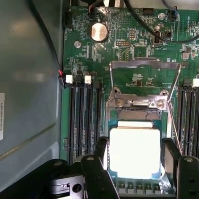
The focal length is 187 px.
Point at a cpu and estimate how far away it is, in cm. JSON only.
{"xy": [135, 154], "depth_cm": 14.5}
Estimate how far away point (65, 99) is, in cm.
21.6
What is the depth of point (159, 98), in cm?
20.4
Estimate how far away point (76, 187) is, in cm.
9.7
